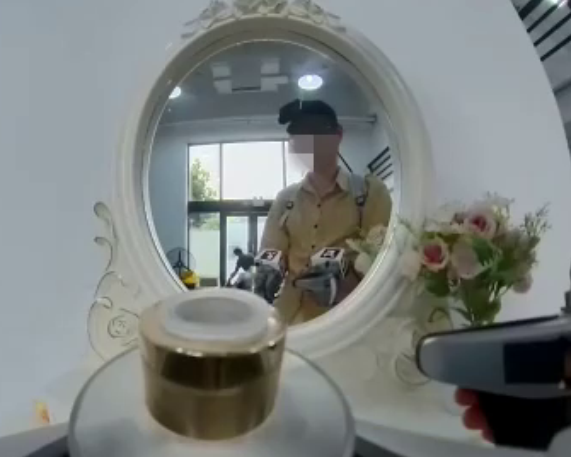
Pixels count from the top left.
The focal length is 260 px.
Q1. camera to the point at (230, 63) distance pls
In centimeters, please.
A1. 47.7 centimeters

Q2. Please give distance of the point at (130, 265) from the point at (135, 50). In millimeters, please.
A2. 448 millimeters

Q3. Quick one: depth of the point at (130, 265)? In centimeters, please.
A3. 36.7 centimeters

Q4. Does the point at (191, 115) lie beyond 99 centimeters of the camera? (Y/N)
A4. N

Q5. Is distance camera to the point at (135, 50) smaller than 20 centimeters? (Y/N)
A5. N

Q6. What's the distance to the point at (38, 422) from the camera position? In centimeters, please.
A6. 21.9 centimeters

